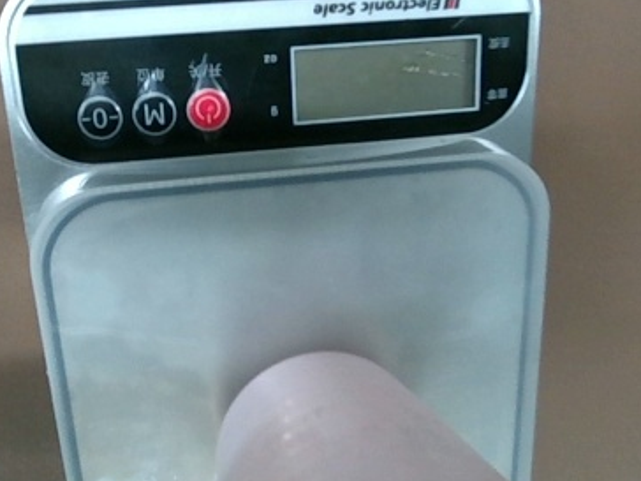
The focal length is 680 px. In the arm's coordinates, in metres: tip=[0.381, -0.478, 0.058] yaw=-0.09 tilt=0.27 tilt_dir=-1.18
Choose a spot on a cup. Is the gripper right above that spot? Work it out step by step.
Cup: pixel (370, 471)
Spot straight below the gripper: (183, 380)
Error right in the image: about 0.035 m
Error up in the image: about 0.015 m (measured in the arm's xy plane; from this camera angle, the point appears below the landing spot)
Image right, in the arm's axes = (cos(yaw), sin(yaw)) = (cos(-0.09), sin(-0.09)) = (0.996, -0.090)
Image up, in the arm's axes = (-sin(yaw), cos(yaw)) = (0.090, 0.996)
Move = error right * image right + error up * image up = 0.035 * (0.996, -0.090) + 0.015 * (0.090, 0.996) = (0.036, 0.012) m
Target = tip + move = (0.381, -0.478) + (0.036, 0.012) = (0.417, -0.466) m
Distance to move = sqrt(0.036^2 + 0.012^2) = 0.038 m
Lined up (within 0.02 m)? 0.038 >= 0.02, so no
